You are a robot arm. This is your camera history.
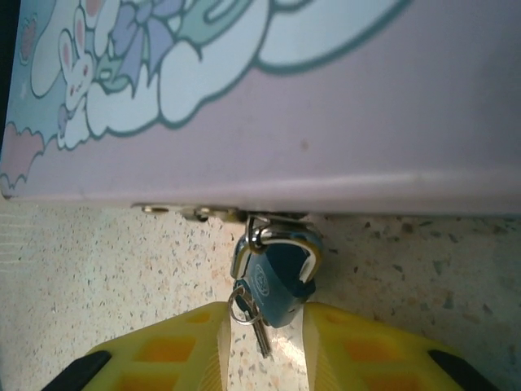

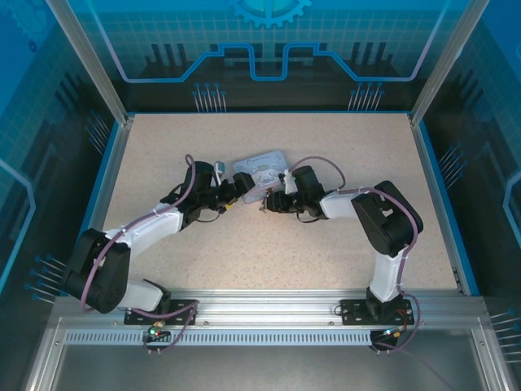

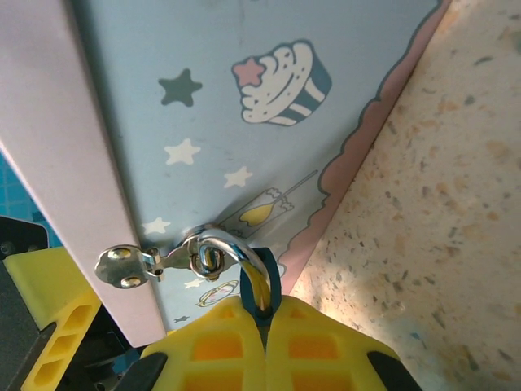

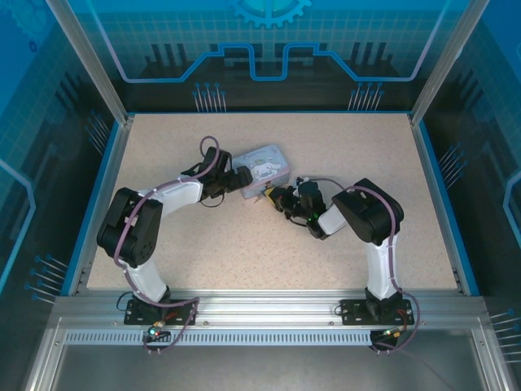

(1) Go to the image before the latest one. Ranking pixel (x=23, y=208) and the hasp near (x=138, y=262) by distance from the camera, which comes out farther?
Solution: Pixel (x=23, y=208)
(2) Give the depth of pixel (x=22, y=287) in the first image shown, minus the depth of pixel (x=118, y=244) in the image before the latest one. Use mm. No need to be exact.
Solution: 247 millimetres
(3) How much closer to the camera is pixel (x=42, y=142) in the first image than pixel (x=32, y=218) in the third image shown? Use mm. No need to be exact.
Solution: 553 millimetres
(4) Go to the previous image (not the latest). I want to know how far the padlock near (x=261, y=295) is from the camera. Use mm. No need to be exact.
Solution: About 84 millimetres
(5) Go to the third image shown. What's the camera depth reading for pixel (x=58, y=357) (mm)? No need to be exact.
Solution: About 125 millimetres
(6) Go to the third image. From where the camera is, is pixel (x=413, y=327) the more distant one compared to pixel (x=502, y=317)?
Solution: Yes
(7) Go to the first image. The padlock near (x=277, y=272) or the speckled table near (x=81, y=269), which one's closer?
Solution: The padlock
